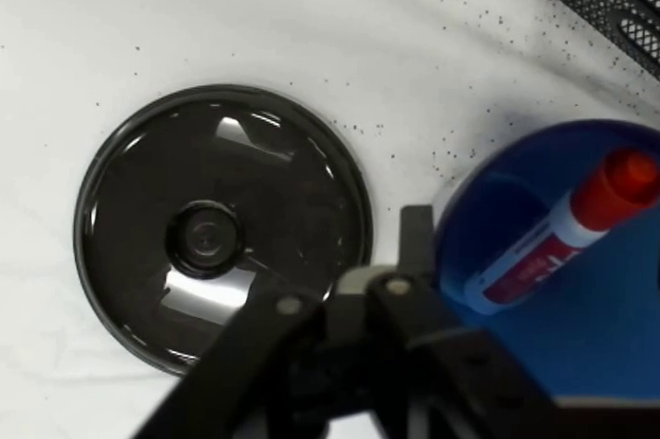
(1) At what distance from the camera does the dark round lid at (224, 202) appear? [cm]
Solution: Estimated at 28.2 cm.
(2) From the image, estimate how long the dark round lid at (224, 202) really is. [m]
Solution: Around 0.118 m long.
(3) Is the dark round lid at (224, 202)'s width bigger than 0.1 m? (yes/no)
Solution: No
